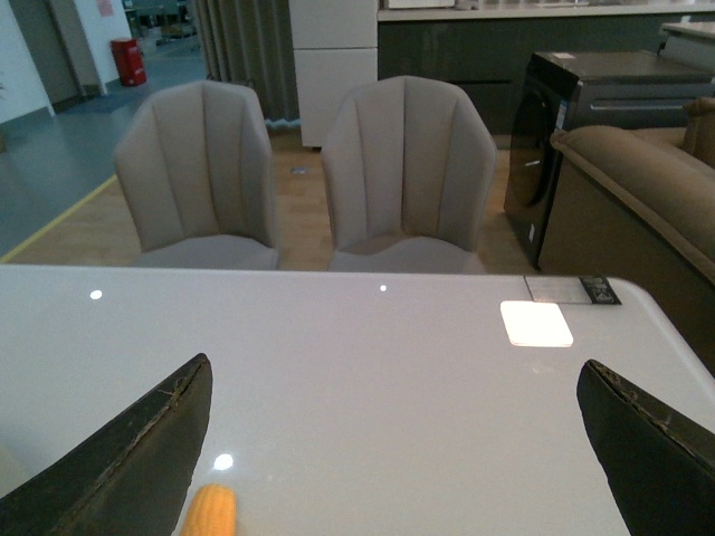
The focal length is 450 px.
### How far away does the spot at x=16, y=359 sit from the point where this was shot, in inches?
Maybe 24.4 in.

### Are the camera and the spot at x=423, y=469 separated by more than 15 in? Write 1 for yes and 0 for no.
1

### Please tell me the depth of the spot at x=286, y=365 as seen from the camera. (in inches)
Close to 23.9 in.

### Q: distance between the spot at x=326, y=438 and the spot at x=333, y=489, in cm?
I get 6.5 cm.

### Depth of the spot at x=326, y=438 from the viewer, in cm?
Approximately 50.3 cm.

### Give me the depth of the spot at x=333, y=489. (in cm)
44.8 cm.

